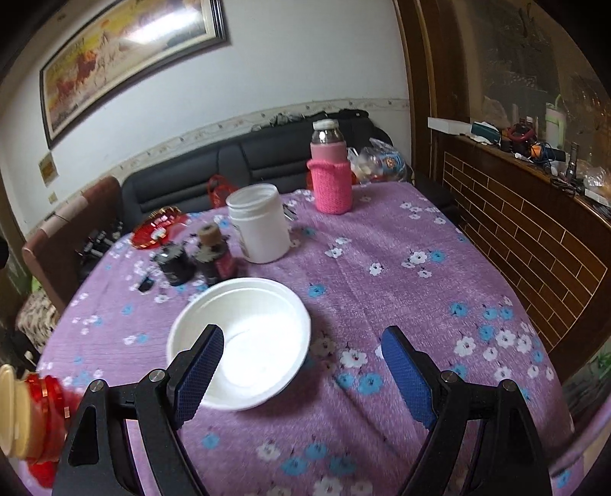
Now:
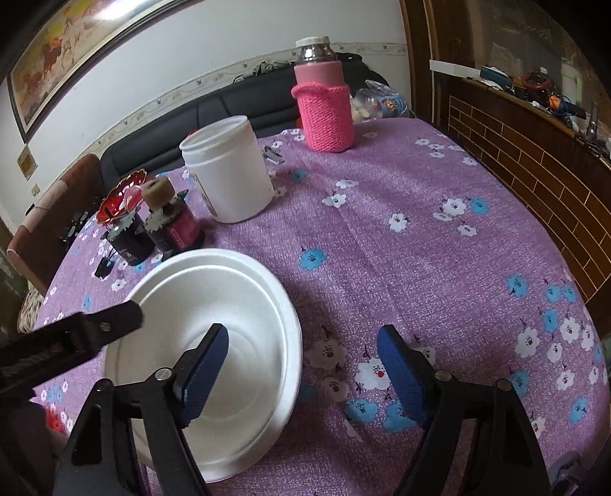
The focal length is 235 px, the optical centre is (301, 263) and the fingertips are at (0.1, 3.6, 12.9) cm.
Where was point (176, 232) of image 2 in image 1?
[220, 265]
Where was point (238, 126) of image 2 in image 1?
[271, 196]
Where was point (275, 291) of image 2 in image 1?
[298, 306]
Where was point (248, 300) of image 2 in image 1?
[278, 310]
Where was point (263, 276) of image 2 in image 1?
[290, 296]
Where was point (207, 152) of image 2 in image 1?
[248, 212]
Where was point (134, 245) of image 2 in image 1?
[179, 270]
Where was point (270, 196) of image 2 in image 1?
[287, 246]
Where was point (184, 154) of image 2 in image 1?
[230, 209]
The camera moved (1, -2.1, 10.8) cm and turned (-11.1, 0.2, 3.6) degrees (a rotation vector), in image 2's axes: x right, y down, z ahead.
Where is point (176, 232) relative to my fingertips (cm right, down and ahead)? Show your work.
Match in image 1: (220, 265)
Lens distortion: too large to triangulate
Depth by eye ≈ 22.2 cm
Right of the camera ≈ -13.2 cm
Down from the camera ≈ -3.3 cm
From the fingertips = (right, down, depth) - fingertips = (-13.2, -3.3, 22.2) - (0.1, 3.6, 12.9) = (-13.3, -6.9, 9.3) cm
Between the fingers? no
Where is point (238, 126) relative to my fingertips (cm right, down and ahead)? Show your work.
Match in image 1: (271, 196)
Lens distortion: too large to triangulate
Depth by eye ≈ 19.7 cm
Right of the camera ≈ -6.2 cm
Down from the camera ≈ -13.6 cm
From the fingertips = (right, down, depth) - fingertips = (-6.2, -13.6, 19.7) - (0.1, 3.6, 12.9) = (-6.3, -17.2, 6.8) cm
Between the fingers? no
